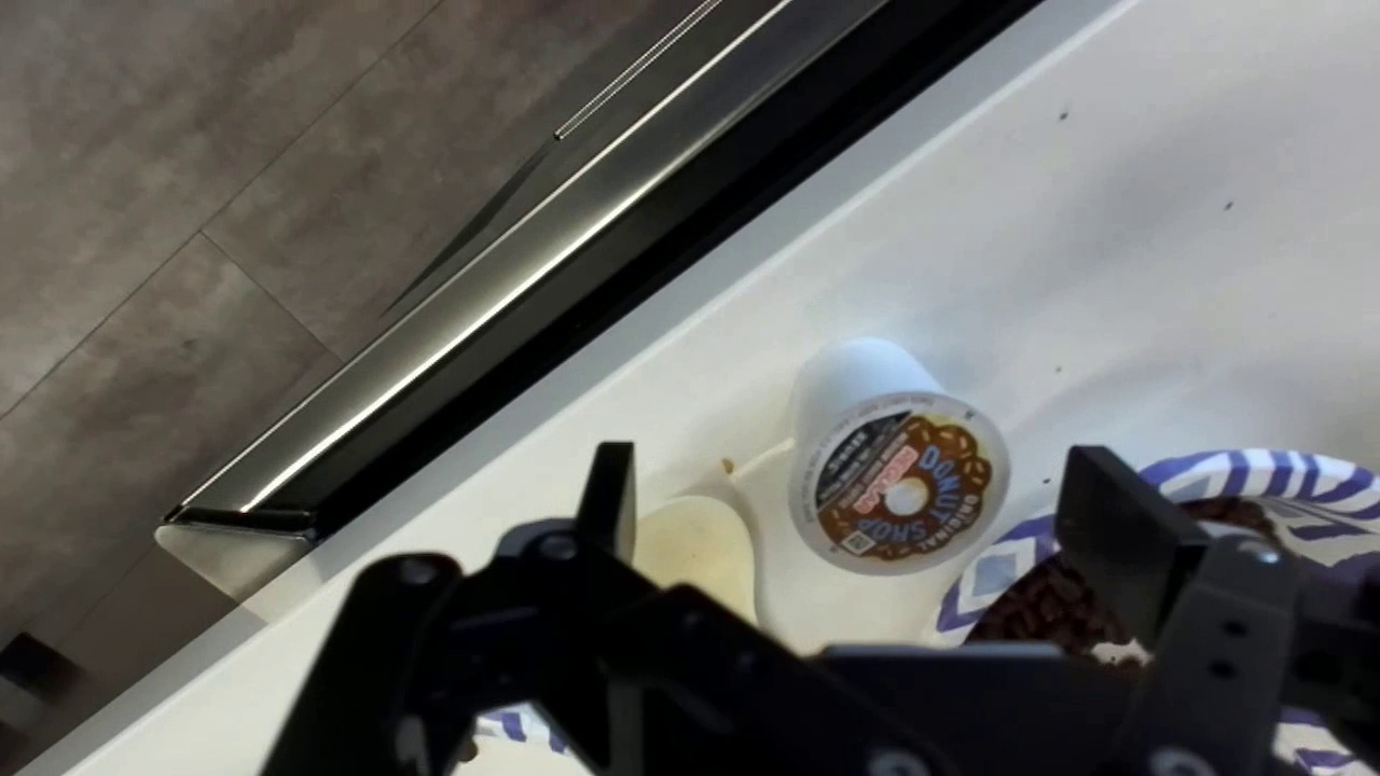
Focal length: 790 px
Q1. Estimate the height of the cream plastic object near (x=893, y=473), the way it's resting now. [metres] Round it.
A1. ~0.05 meters.

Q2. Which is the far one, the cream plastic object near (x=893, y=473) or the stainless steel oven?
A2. The stainless steel oven.

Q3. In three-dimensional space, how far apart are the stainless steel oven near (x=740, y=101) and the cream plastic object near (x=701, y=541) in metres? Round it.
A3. ~0.13 meters.

